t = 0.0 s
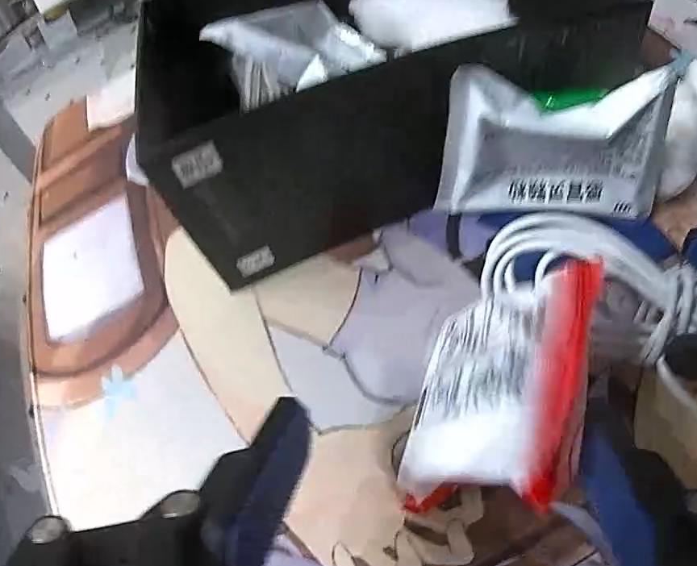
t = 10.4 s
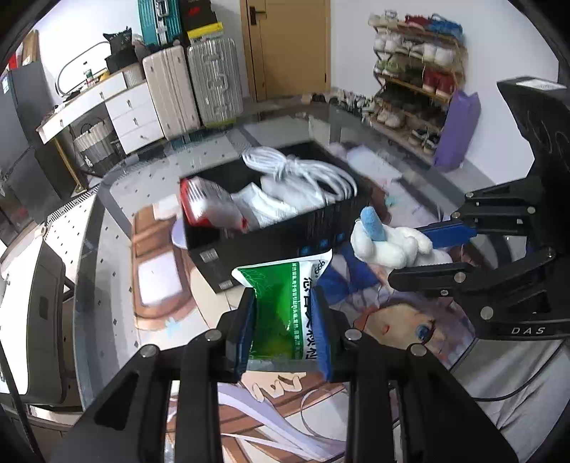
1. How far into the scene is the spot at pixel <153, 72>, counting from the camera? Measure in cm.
94.0
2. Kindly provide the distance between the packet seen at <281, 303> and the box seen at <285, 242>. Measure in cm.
9.0
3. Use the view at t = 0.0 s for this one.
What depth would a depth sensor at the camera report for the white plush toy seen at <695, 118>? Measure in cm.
15.3
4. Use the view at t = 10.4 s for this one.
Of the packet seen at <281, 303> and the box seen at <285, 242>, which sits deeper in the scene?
box
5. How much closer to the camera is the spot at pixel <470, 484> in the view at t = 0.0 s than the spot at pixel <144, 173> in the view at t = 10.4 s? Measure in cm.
101.7
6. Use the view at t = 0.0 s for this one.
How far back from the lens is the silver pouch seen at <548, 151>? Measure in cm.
15.1
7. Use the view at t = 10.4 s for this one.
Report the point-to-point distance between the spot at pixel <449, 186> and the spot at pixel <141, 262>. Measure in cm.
52.1
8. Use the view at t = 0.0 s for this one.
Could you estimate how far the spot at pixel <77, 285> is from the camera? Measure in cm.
20.5
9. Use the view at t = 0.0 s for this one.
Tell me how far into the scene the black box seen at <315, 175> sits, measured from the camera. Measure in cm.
15.3
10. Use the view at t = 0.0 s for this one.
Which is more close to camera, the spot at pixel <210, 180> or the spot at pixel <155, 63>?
spot at pixel <210, 180>
